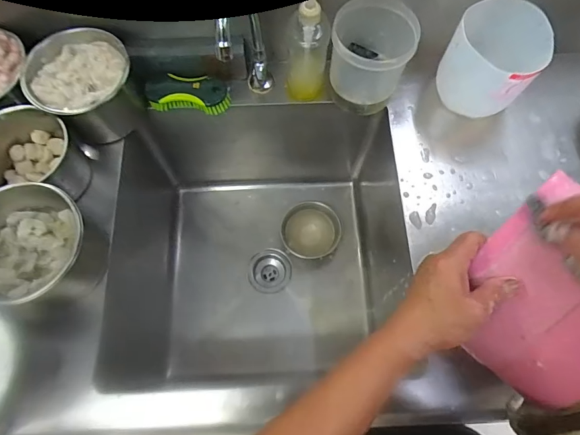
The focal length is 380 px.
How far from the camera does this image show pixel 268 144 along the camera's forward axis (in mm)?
1039

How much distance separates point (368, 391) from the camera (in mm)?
359

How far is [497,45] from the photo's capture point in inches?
25.82

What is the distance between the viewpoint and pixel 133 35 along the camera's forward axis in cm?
67.4

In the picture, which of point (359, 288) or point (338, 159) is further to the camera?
point (338, 159)

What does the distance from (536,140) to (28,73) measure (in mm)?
916

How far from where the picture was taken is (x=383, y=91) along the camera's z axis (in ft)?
2.286

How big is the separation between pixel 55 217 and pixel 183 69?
0.350 m

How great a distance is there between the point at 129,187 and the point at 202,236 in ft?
1.062

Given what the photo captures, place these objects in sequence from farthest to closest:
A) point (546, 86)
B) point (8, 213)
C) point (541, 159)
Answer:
1. point (546, 86)
2. point (541, 159)
3. point (8, 213)

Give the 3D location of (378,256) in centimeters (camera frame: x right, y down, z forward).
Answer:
(22.9, 10.1, 97.6)

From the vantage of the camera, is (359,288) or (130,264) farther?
(359,288)

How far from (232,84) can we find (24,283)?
0.492 m

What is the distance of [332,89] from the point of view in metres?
0.734

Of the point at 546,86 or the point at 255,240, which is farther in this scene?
the point at 255,240

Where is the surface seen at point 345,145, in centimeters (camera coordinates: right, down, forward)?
(15.1, -19.4, 102.5)

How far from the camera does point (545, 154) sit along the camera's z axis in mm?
712

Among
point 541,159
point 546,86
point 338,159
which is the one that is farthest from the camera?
point 338,159

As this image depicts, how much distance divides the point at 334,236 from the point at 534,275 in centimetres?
62.8

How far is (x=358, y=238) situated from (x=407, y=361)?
67.6 centimetres

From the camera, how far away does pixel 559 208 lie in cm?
35.6

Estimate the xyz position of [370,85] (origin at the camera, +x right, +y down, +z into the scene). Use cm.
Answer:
(14.8, -24.1, 69.0)

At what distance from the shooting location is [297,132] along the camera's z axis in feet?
3.358
